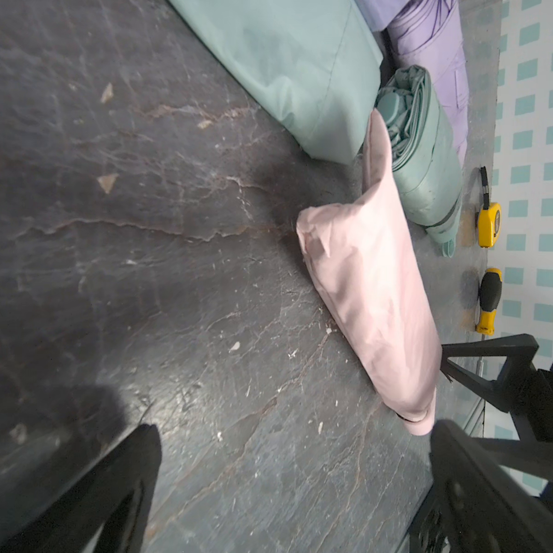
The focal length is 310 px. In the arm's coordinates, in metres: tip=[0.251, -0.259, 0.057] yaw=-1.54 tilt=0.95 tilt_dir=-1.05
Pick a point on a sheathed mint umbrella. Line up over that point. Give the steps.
Sheathed mint umbrella: at (427, 171)
Where the gripper would land: (206, 399)
Gap right in the image ≈ 0.148 m
Gap up in the image ≈ 0.102 m
Image right, in the arm's axes = (cos(yaw), sin(yaw)) = (cos(-1.54), sin(-1.54)) = (0.031, -1.000)
Image up, in the arm's axes = (-sin(yaw), cos(yaw)) = (1.000, 0.031)
Move = gap right × image right + gap up × image up = 0.148 × (0.031, -1.000) + 0.102 × (1.000, 0.031) = (0.107, -0.145) m
Target = tip + move = (0.251, -0.259) + (0.107, -0.145) = (0.358, -0.404) m
Distance to move = √(0.107² + (-0.145)²) = 0.180 m
Lined up before the move (within 0.02 m)? 0.180 ≥ 0.02, so no
